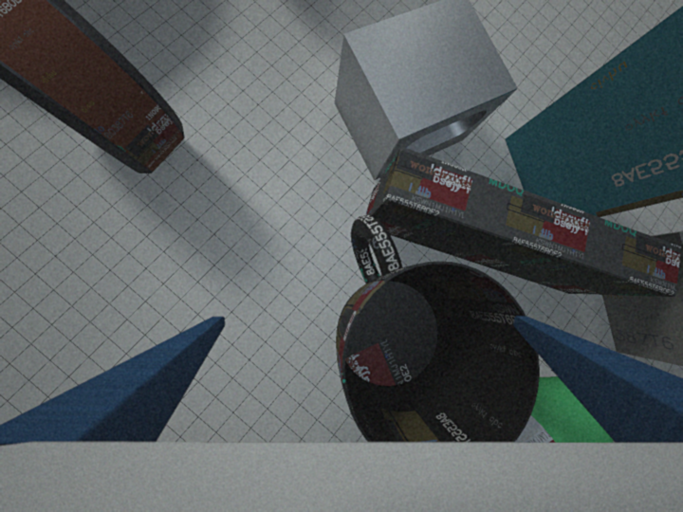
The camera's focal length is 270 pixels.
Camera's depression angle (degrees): 81
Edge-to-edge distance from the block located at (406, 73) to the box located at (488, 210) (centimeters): 0.7
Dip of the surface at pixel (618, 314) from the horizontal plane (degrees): 90
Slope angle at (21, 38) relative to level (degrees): 26
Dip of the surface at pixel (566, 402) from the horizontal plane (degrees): 54
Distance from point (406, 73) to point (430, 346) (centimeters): 15.9
